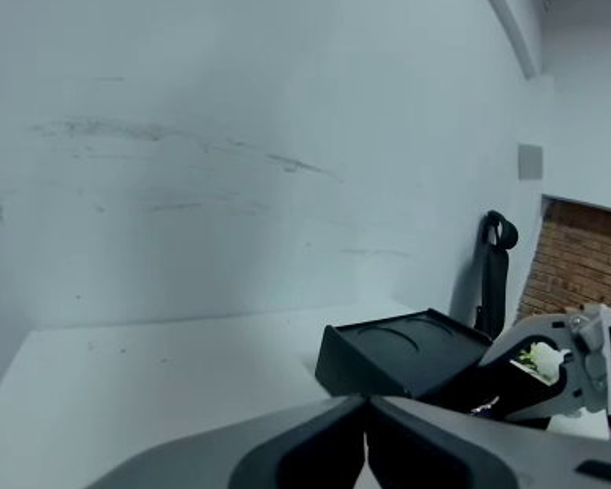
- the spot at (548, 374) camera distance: 216 millimeters
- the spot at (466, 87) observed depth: 662 millimeters
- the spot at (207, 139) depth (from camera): 373 millimeters
